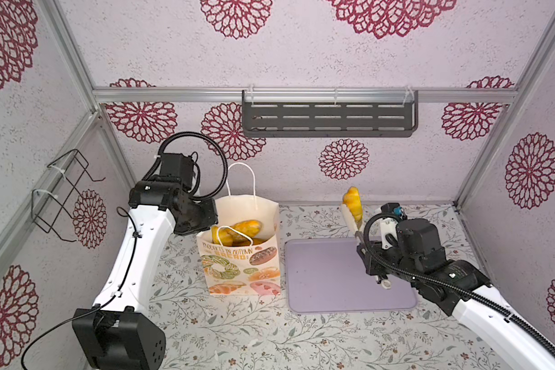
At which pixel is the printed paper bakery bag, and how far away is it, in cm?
(229, 268), 87.1 cm
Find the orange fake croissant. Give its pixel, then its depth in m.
(250, 226), 0.923 m
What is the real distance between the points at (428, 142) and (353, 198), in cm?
45.6
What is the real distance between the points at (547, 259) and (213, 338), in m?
0.905
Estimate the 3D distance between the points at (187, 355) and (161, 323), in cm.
12.4
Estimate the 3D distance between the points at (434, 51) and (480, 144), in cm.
37.6
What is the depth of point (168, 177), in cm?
63.1
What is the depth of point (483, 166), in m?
1.125
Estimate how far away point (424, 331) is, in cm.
92.6
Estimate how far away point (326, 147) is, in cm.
111.6
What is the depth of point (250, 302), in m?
0.985
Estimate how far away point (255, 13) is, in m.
0.805
